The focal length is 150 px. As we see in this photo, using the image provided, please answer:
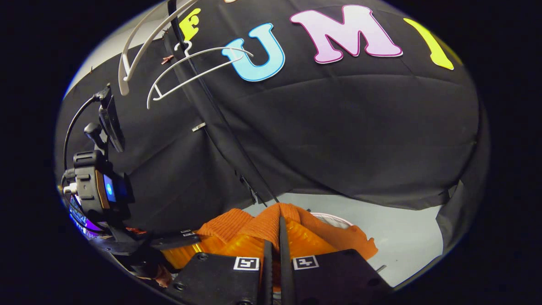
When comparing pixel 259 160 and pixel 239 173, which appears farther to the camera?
pixel 239 173

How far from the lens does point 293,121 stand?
634 mm

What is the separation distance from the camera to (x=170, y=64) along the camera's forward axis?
2.219 feet

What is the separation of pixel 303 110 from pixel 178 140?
0.812m

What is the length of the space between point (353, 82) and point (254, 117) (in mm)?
511

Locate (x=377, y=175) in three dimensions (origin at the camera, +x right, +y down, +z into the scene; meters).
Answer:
(0.501, 0.123, 0.554)

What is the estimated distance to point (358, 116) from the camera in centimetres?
45.7

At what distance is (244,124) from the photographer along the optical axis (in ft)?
2.739

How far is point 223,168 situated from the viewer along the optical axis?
109.0 cm

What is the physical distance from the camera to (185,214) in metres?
0.885

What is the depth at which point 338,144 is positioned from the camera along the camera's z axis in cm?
58.2

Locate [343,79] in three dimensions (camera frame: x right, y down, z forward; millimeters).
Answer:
(251, -288, 400)

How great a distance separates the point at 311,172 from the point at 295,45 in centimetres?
71.2

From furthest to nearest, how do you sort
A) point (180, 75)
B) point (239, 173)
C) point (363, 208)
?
1. point (239, 173)
2. point (180, 75)
3. point (363, 208)

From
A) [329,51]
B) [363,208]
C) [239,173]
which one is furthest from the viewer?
[239,173]

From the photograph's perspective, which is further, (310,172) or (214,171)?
(214,171)

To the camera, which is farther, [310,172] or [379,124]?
[310,172]

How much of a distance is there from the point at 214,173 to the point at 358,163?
95.5 centimetres

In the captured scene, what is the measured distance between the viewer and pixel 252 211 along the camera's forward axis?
3.945ft

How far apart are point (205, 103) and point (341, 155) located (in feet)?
2.821

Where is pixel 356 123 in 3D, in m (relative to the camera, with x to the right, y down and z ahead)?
(0.326, -0.127, 0.479)

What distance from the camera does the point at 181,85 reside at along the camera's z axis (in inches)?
12.77

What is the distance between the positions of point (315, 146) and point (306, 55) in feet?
1.484
